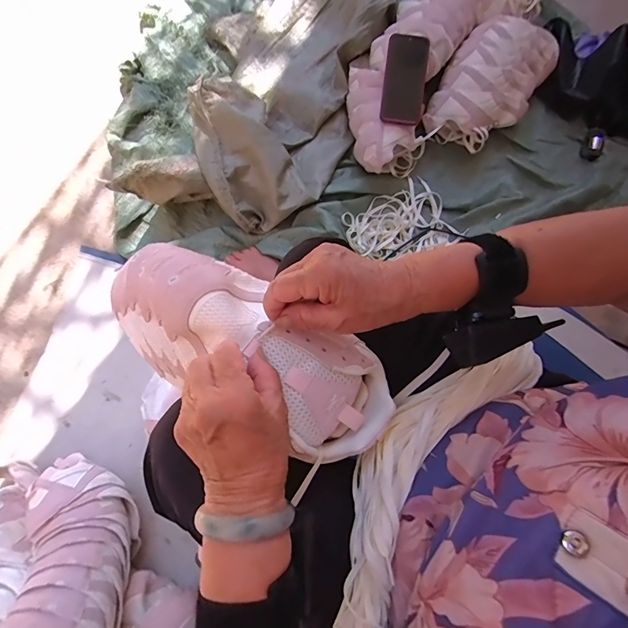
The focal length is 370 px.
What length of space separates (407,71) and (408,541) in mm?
789

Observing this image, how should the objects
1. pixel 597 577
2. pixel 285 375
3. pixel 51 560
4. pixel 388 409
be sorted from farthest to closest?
pixel 51 560 → pixel 388 409 → pixel 285 375 → pixel 597 577

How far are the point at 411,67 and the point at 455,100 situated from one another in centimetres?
13.6

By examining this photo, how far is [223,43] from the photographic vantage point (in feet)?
2.81

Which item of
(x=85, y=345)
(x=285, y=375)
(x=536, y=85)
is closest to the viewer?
(x=285, y=375)

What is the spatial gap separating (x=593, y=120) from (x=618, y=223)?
3.041 ft

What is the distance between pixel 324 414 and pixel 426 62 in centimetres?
75.3

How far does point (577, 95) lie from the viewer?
88.2cm

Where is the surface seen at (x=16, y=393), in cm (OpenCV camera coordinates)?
(-60.8, 16.3, 75.4)

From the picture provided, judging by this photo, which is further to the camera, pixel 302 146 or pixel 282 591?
pixel 302 146

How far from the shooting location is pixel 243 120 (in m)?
0.69

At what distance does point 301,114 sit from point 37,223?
0.64 m

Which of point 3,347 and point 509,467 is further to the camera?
point 3,347

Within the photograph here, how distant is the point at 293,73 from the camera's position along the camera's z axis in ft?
2.68

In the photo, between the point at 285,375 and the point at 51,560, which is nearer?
the point at 285,375

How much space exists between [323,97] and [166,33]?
0.43 meters

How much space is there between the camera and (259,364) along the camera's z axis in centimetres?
28.6

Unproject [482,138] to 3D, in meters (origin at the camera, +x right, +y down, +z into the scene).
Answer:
(0.380, -0.397, 0.817)

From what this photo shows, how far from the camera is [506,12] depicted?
2.723 ft

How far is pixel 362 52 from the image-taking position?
79.1cm

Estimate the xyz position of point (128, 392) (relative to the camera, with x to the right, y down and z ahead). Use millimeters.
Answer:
(-383, 160, 760)

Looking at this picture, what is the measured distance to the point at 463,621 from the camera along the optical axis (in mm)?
212

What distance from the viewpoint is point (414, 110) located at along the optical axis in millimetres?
760
